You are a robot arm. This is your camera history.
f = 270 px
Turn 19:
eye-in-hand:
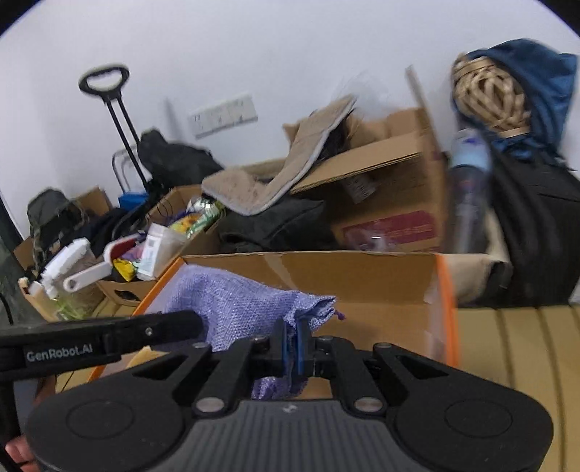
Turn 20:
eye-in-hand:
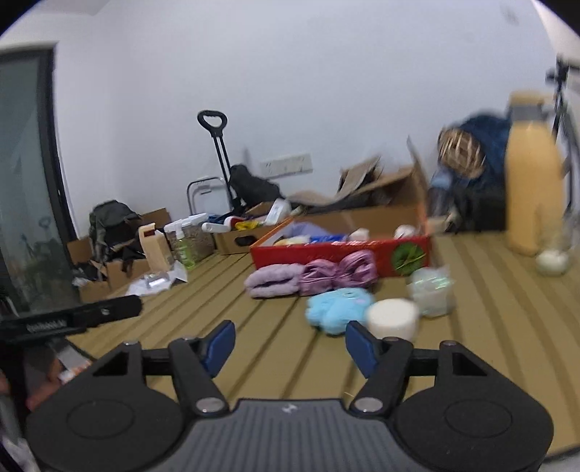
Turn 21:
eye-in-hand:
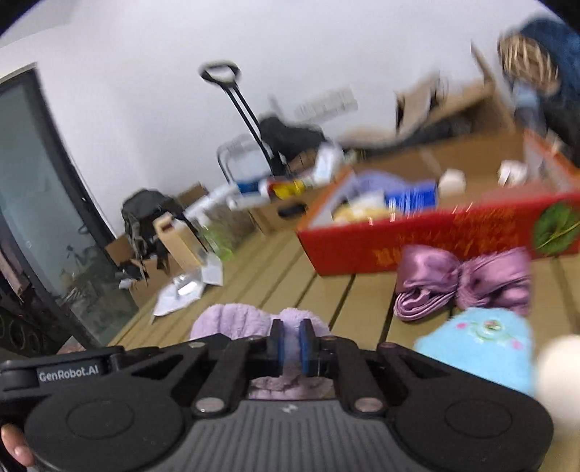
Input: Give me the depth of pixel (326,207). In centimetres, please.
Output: about 36 centimetres
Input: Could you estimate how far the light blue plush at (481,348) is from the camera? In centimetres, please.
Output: about 13 centimetres
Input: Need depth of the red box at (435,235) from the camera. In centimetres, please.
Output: about 22 centimetres
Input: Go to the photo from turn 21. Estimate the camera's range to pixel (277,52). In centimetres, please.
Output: about 82 centimetres
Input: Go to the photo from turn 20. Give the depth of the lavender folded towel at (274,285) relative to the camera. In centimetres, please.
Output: about 44 centimetres
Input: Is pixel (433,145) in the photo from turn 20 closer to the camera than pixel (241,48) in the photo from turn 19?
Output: no
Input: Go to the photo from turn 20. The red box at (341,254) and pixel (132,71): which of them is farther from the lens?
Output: pixel (132,71)
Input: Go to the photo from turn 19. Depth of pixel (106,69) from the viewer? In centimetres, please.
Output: about 48 centimetres
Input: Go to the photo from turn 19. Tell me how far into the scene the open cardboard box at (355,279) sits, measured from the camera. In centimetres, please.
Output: about 28 centimetres
